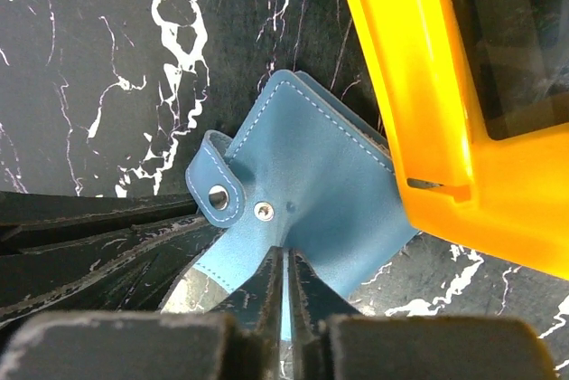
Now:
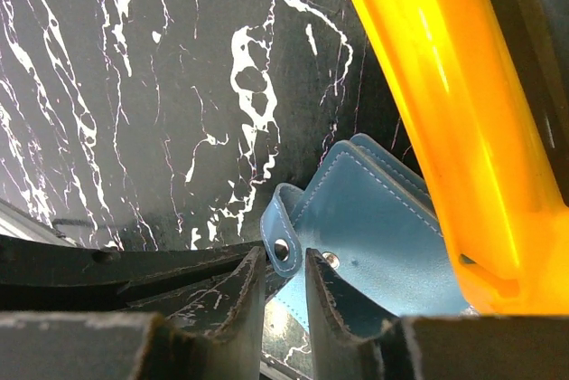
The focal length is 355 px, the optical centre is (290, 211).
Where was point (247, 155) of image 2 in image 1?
[168, 101]
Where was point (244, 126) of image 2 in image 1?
[166, 66]
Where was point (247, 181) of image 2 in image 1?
[168, 132]
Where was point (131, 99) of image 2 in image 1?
[12, 31]
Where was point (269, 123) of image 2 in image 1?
[197, 62]
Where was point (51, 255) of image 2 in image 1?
moved
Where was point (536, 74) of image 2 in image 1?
[470, 8]
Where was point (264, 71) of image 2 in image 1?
[193, 1]
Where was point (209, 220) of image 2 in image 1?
[118, 183]
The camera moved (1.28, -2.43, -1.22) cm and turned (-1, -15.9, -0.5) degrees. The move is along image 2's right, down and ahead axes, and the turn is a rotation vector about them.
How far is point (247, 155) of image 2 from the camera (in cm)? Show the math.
In image 1: (168, 101)
Lens distortion: small
With the camera's turn undone = (168, 101) rotated by (1, 15.9, 0.5) degrees = (272, 100)
Parallax in y = 100 − 155 = -55 px
Pixels from centre = 100 − 211 = -111 px
Depth = (focal length × move down − pixels from centre × move ahead) / parallax = (355 × (-2.43) − (-111) × (-1.22)) / (-55) = (-862.65 − 135.42) / (-55) = -998.07 / (-55) = 18.1 cm
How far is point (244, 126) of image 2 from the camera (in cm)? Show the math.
In image 1: (166, 66)
Lens distortion: small
With the camera's turn undone = (166, 66) rotated by (1, 15.9, 0.5) degrees = (270, 66)
Parallax in y = 66 − 126 = -60 px
Pixels from centre = 66 − 211 = -145 px
Depth = (focal length × move down − pixels from centre × move ahead) / parallax = (355 × (-2.43) − (-145) × (-1.22)) / (-60) = (-862.65 − 176.9) / (-60) = -1039.55 / (-60) = 17.3 cm
